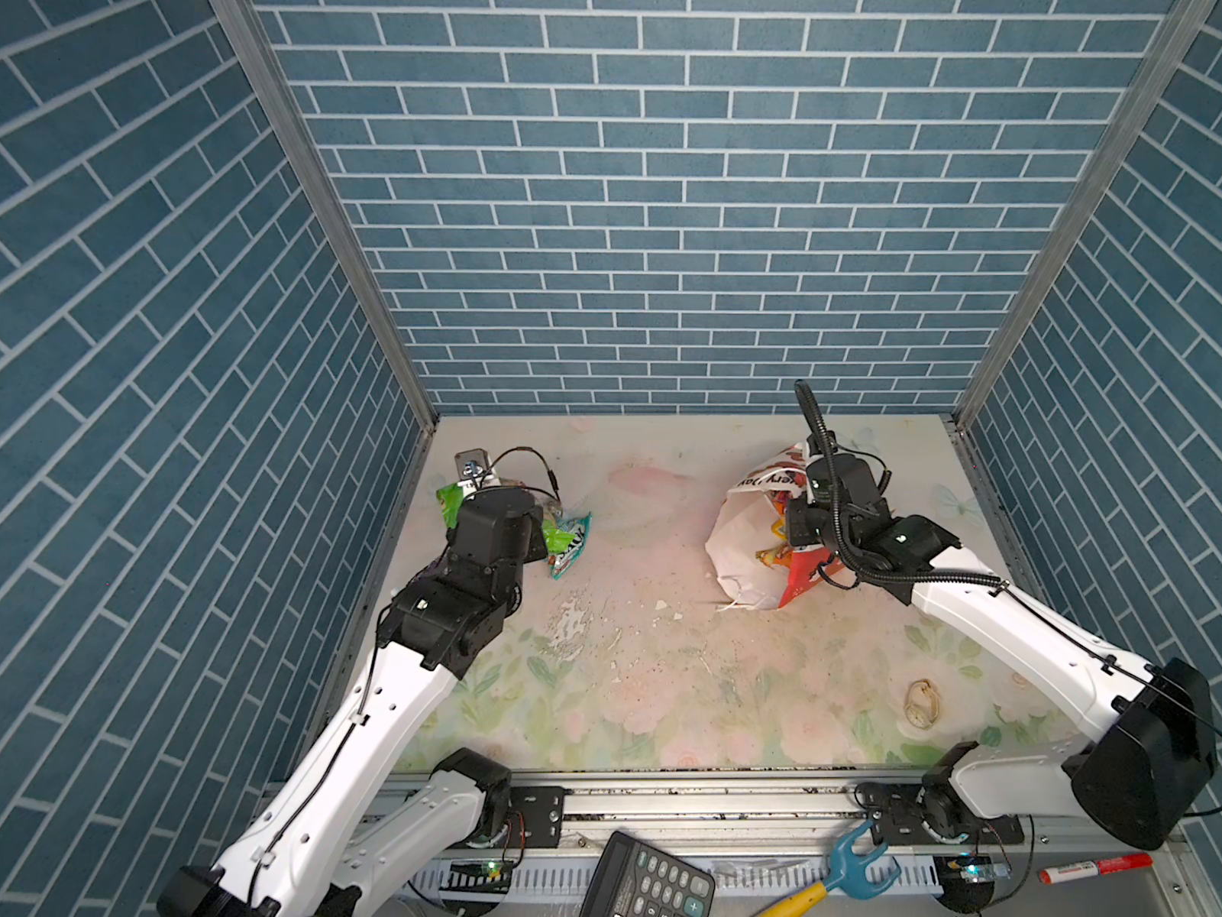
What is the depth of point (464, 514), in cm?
51.2
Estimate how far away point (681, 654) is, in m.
0.90
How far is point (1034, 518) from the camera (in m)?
1.04
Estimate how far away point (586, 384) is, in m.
1.23
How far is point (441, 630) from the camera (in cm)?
47.6
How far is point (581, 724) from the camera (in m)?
0.84
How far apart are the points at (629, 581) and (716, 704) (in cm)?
25.5
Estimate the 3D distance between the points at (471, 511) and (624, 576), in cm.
52.4
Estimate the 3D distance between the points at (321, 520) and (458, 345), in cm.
43.0
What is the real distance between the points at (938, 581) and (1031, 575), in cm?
67.9
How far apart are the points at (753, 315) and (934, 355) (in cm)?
39.8
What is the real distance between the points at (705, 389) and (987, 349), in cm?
58.5
